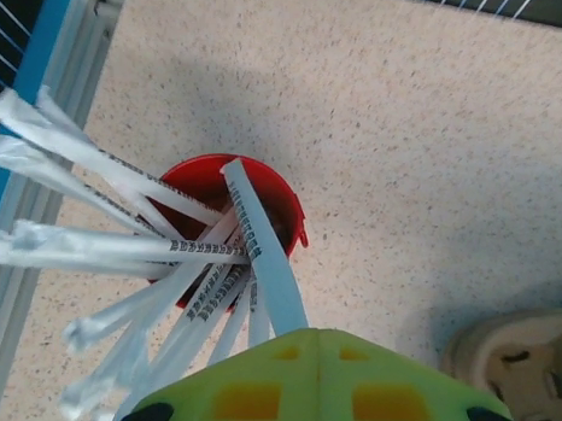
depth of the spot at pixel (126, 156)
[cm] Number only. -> 40.9
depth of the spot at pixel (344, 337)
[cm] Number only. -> 8.6
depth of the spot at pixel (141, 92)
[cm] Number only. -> 42.0
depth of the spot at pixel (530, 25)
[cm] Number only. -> 43.8
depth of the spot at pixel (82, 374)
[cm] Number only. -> 37.6
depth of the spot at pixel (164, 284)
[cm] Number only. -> 24.9
